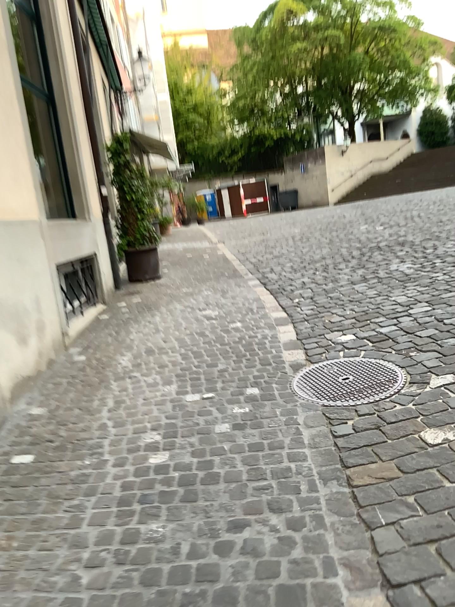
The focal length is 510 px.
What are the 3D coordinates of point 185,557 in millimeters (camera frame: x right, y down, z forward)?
(-164, 959, 1897)

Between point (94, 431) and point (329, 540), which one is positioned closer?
point (329, 540)

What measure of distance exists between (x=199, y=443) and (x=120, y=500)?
0.54m

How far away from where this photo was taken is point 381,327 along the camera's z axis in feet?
13.3

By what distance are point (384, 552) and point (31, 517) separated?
150 cm

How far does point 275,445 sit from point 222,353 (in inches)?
58.3

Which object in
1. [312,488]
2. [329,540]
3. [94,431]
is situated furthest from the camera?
[94,431]

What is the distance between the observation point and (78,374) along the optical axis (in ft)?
12.6

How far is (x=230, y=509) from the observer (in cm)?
213

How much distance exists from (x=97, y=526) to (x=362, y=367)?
78.0 inches

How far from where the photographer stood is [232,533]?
78.4 inches

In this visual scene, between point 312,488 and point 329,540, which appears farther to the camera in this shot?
point 312,488

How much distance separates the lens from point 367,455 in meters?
2.41

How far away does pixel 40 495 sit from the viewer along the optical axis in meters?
2.38

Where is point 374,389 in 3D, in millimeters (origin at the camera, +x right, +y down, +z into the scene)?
(886, 529, 3066)

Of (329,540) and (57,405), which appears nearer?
(329,540)

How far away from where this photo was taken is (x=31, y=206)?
397cm

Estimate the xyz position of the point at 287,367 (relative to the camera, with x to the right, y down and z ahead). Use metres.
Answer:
(0.42, 0.47, 3.62)

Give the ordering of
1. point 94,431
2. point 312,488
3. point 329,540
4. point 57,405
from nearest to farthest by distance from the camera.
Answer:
point 329,540
point 312,488
point 94,431
point 57,405

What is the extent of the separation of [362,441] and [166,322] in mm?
2817

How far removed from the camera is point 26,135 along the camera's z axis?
13.2ft

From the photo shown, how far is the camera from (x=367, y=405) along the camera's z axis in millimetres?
2869

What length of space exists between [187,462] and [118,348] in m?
2.04
